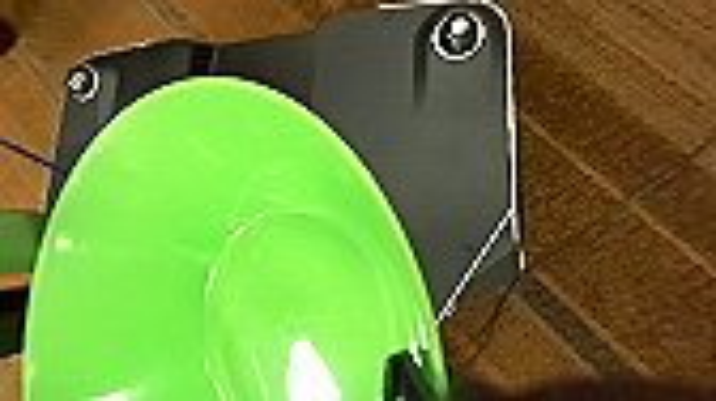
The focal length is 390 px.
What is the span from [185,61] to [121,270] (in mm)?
454

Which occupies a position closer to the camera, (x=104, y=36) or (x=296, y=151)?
(x=296, y=151)

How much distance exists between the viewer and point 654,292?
1.933 ft

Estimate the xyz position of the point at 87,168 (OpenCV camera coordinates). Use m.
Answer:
(-0.113, -0.013, 0.161)

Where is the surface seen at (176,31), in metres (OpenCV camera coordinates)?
(-0.415, -0.389, 0.885)

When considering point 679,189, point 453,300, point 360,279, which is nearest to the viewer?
point 360,279

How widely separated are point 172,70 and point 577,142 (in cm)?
64.6

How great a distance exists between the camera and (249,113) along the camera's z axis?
0.509 feet

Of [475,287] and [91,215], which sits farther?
[475,287]

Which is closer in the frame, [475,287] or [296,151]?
[296,151]

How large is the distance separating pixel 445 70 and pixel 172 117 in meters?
0.332

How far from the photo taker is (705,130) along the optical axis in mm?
599

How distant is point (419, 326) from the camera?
12.5 cm

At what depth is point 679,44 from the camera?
0.611 meters

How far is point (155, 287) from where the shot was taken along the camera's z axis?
0.181 meters

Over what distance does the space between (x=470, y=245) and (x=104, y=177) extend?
1.032 ft

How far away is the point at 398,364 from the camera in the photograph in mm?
115

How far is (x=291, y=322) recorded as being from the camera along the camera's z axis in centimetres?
16.4

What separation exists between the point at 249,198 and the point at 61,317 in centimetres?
9.6

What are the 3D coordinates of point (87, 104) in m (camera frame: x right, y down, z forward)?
(-0.407, -0.145, 0.580)

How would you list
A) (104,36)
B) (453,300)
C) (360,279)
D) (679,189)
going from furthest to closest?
1. (104,36)
2. (679,189)
3. (453,300)
4. (360,279)

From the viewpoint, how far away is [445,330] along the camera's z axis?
0.676 m

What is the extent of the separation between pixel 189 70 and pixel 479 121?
15.86 inches
